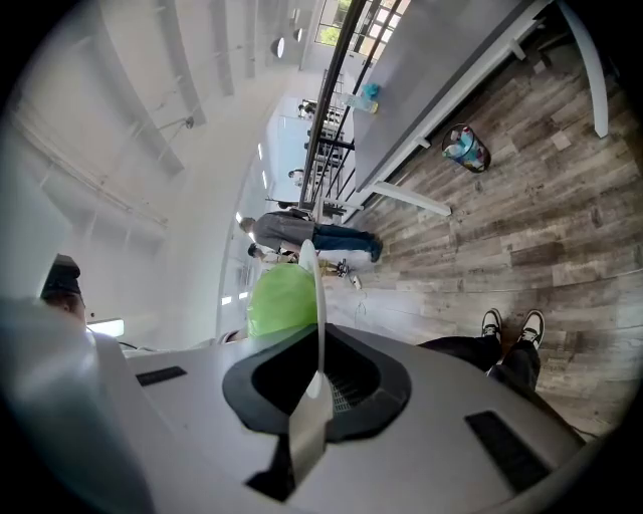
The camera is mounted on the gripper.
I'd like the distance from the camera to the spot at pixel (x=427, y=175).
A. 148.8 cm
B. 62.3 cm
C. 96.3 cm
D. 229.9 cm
C
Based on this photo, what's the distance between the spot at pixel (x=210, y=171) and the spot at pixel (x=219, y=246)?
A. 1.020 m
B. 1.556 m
B
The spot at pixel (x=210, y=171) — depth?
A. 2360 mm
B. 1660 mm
A
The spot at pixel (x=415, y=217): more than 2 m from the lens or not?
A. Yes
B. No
B
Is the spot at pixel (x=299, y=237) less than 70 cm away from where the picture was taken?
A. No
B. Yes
A
